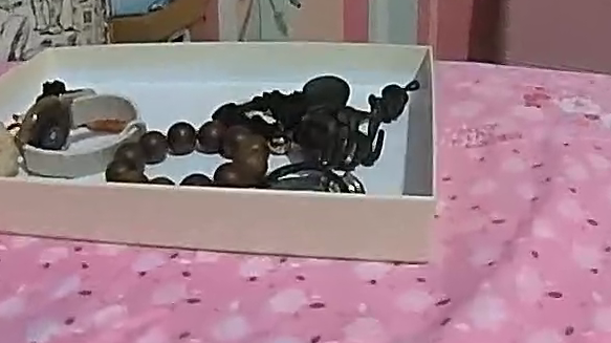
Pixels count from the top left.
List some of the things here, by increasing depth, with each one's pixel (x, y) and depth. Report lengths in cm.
- brown bead bracelet: [246, 154]; 34.5 cm
- white bracelet: [86, 153]; 35.1 cm

